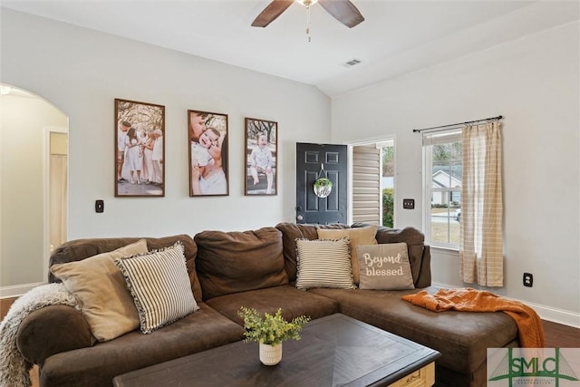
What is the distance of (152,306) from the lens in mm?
1870

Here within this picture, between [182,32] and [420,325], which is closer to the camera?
[420,325]

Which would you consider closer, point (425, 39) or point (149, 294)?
point (149, 294)

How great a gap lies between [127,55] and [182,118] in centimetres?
84

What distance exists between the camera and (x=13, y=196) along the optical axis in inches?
165

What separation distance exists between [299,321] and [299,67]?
3.75m

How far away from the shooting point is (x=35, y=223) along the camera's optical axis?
434 centimetres

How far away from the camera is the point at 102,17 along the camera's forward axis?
324cm

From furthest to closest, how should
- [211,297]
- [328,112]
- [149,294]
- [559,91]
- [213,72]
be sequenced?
[328,112], [213,72], [559,91], [211,297], [149,294]

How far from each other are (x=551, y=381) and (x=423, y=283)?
937mm

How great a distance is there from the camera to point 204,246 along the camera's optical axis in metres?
2.56

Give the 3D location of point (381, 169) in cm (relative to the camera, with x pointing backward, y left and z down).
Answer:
(-600, -160, -41)

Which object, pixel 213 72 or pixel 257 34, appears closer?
pixel 257 34

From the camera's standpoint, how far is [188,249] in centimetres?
244

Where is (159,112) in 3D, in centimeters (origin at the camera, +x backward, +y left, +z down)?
(-385, 148, -91)

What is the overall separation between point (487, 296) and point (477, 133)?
212 cm

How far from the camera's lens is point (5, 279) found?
4152 mm

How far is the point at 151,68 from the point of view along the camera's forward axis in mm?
3832

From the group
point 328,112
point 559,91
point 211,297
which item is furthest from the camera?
point 328,112

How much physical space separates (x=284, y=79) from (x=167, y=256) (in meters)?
3.55

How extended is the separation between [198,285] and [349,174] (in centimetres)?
346

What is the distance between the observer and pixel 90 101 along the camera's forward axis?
346 cm

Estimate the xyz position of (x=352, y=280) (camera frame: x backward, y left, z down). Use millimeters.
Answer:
(-2723, -494, 693)
